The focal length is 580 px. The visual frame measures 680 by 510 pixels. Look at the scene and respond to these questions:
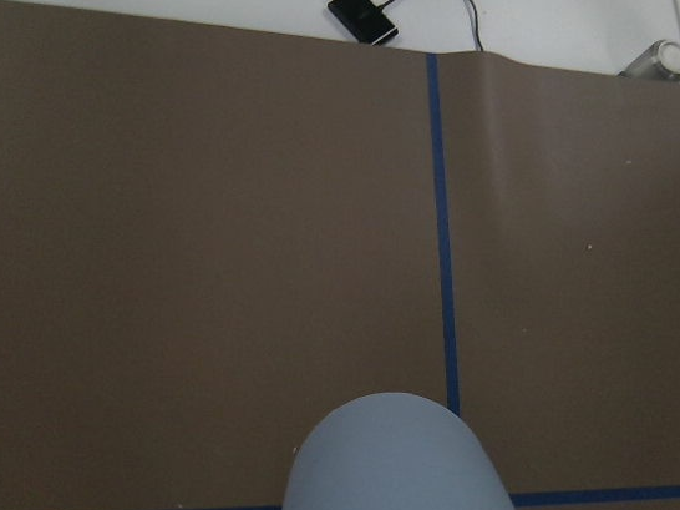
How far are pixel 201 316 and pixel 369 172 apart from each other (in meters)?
0.186

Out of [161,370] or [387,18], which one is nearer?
[161,370]

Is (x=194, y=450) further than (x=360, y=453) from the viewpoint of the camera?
Yes

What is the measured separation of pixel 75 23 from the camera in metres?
0.492

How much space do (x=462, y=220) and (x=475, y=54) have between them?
17.3 centimetres

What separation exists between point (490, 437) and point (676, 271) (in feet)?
0.819

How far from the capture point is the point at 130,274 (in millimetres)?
444

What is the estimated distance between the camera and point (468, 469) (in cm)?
15.4

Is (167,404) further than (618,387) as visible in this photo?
No

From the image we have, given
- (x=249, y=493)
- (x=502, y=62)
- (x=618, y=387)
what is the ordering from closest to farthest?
1. (x=249, y=493)
2. (x=618, y=387)
3. (x=502, y=62)

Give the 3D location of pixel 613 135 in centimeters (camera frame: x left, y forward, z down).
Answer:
(-27.1, 56.5, -11.9)

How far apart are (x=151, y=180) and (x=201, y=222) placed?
0.052 meters

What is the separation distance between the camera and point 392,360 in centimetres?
46.2

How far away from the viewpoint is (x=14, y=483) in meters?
0.393

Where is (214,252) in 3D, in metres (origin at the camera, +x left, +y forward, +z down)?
(0.098, 0.460, -0.002)

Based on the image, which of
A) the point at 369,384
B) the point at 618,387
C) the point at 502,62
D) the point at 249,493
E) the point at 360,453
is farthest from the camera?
the point at 502,62

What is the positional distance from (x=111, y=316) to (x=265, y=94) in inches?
8.83

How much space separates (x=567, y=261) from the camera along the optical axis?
516 mm

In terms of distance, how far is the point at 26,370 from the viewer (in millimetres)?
413

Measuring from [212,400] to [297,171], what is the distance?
198 mm

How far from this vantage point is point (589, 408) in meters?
0.482

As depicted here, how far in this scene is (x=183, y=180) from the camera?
472mm

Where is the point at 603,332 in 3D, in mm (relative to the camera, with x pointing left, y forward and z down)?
(-234, 504, 69)
